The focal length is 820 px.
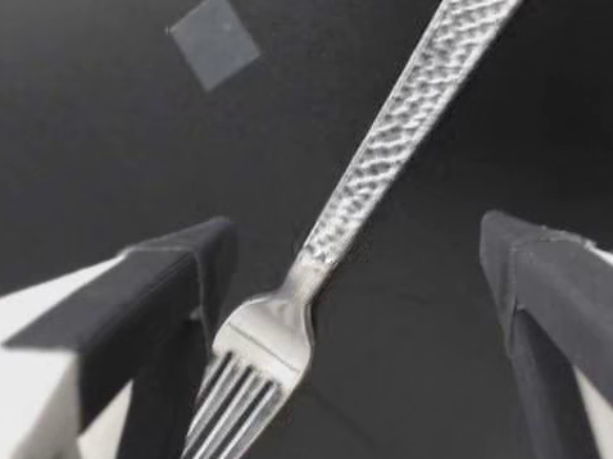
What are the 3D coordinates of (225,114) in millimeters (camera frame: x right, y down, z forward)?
(-21, -29, 208)

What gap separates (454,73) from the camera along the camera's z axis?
18.2 centimetres

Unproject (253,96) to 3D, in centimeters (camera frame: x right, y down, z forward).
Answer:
(-1.3, -3.3, 20.3)

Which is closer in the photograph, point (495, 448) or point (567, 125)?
point (567, 125)

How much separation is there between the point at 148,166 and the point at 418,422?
3.92 inches

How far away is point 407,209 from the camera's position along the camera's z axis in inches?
7.79

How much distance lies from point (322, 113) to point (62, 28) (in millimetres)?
74

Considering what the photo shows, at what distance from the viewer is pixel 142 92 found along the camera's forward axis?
21.4cm

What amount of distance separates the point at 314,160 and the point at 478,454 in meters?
0.089

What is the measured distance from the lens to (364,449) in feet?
0.751

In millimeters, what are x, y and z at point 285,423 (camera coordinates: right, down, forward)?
(-6, 55, 236)

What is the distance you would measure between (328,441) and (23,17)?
142 millimetres

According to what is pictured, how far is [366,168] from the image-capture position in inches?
7.80

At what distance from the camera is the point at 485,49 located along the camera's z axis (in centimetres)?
17.8

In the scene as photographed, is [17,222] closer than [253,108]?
No

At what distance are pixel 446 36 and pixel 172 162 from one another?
0.266 feet

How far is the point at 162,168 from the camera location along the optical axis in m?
0.220

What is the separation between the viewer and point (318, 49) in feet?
0.631

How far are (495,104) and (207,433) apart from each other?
0.128 metres

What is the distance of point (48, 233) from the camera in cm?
24.3
